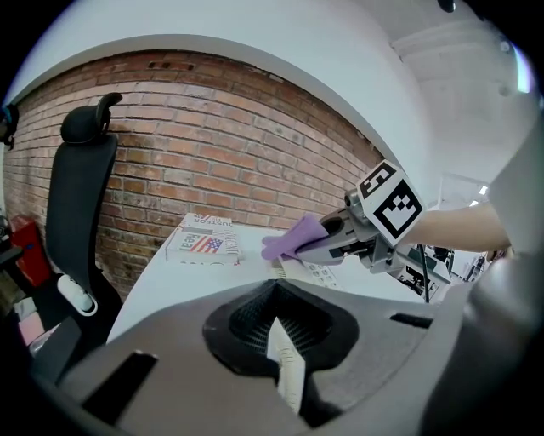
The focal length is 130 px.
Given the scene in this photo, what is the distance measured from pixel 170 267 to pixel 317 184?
69.2 centimetres

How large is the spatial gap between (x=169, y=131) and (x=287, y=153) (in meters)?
0.502

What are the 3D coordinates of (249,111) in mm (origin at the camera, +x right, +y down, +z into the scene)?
(-98, -436, 436)

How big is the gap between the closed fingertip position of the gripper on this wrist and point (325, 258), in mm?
101

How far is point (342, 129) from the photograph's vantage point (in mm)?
612

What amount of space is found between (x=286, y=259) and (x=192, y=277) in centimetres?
19.1

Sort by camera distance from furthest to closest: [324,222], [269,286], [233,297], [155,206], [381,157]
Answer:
1. [381,157]
2. [155,206]
3. [324,222]
4. [269,286]
5. [233,297]

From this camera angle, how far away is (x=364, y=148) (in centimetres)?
71.1

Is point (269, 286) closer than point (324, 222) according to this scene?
Yes

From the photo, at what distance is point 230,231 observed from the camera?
0.398 meters

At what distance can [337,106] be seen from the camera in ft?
1.602

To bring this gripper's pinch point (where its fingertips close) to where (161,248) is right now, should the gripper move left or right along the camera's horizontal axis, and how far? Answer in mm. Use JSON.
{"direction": "left", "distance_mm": 286}

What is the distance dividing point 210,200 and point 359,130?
92.6cm

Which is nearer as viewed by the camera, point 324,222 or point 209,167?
point 324,222

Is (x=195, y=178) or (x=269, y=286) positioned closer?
(x=269, y=286)

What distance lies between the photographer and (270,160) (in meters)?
0.534

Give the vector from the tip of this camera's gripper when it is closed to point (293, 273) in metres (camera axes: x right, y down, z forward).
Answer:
(0.028, 0.048, 0.107)

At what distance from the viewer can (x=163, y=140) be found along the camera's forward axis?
35.7 cm

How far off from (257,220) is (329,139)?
57.5 cm

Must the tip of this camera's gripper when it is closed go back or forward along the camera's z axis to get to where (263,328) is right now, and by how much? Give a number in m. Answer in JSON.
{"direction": "back", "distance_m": 0.031}

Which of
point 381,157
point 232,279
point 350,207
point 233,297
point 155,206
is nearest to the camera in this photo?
point 233,297

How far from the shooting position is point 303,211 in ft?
2.216

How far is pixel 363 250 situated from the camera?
0.159 m

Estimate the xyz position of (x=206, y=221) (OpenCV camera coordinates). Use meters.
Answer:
(-0.231, 0.016, 0.412)

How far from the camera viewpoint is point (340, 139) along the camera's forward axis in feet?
2.052

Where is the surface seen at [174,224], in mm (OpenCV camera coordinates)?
(-417, 31, 465)

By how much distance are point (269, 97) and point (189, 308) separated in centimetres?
69.0
